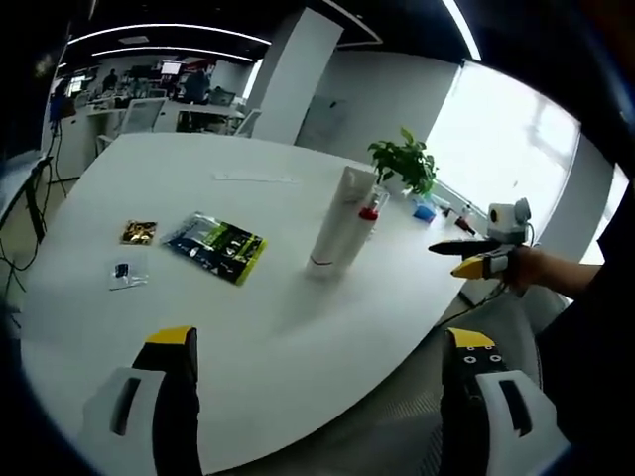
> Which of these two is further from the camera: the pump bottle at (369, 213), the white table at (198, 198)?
The white table.
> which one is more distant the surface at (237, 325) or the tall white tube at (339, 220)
The tall white tube at (339, 220).
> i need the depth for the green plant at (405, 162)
94.5 centimeters.
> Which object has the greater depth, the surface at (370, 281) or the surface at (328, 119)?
The surface at (328, 119).
